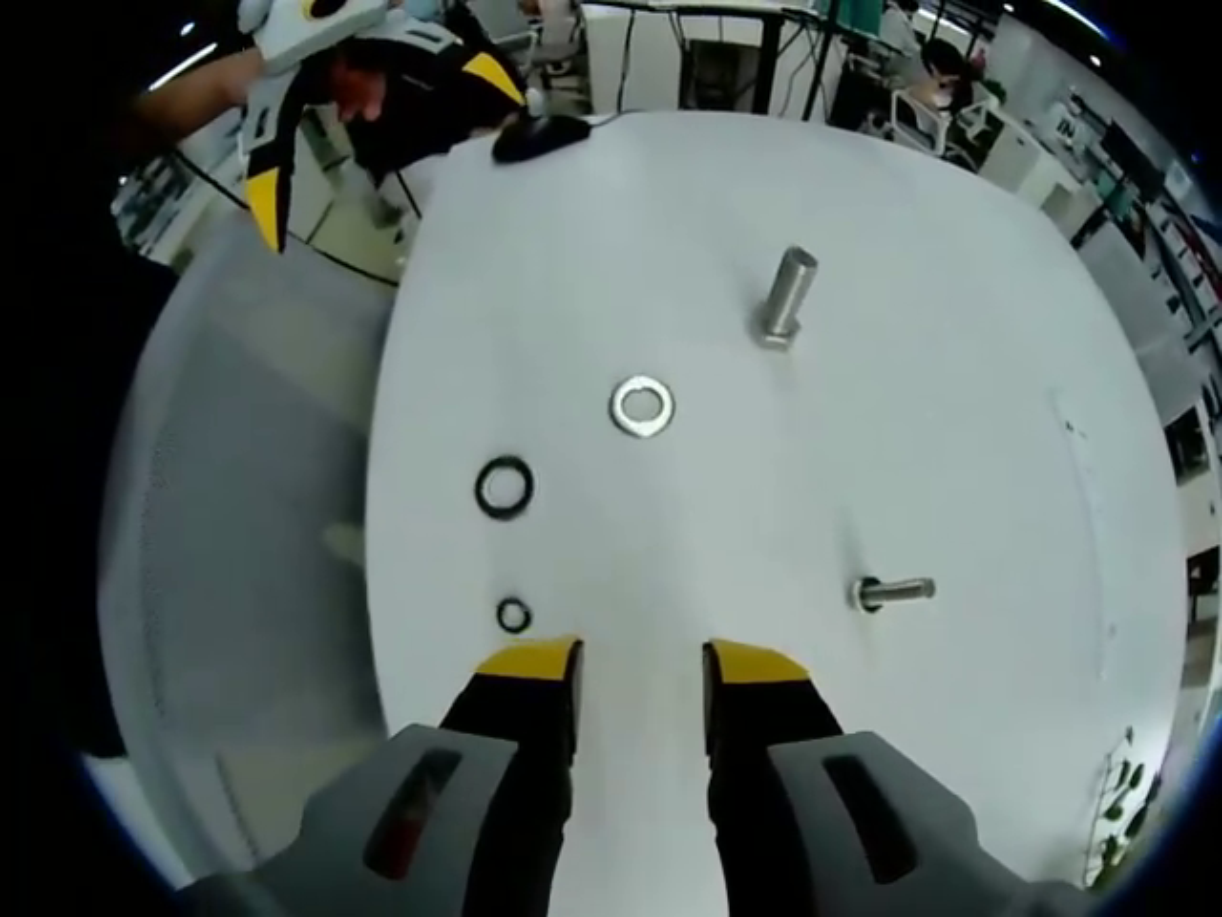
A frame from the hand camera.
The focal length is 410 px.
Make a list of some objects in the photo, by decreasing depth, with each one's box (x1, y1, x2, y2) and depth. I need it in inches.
black computer mouse: [493, 115, 592, 162], 11.8 in
silver metal washer: [609, 374, 674, 439], 8.4 in
metal bolt: [756, 246, 817, 350], 8.4 in
metal bolt: [852, 577, 936, 613], 6.6 in

